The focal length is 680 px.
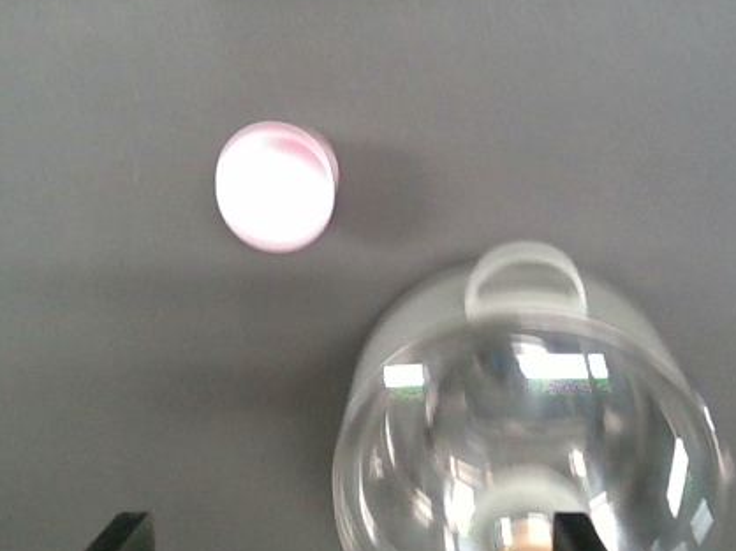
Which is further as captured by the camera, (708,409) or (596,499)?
(708,409)

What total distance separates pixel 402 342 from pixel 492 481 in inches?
3.94

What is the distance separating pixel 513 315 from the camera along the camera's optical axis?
398 mm

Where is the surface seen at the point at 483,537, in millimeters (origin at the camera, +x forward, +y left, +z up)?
(388, -67, -152)

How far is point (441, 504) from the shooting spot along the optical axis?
0.518 metres

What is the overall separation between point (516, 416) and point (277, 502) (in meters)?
0.225

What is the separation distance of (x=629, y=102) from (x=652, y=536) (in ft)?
0.972

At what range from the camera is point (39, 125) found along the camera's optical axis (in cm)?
53.0

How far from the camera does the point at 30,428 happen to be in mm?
603

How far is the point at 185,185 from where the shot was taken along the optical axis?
52.9 centimetres

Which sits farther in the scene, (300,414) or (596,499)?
(300,414)

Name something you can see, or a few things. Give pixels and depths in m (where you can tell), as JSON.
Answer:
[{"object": "pink cup", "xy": [279, 189], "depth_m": 0.449}, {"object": "pot", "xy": [532, 470]}]

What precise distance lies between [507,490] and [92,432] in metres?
0.384

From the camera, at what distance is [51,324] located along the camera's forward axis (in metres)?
0.573

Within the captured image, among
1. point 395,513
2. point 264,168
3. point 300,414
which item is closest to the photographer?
point 264,168

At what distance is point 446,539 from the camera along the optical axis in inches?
19.44

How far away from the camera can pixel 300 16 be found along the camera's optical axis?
19.21 inches

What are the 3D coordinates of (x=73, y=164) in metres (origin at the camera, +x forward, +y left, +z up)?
(0.536, 0.229, 0.086)
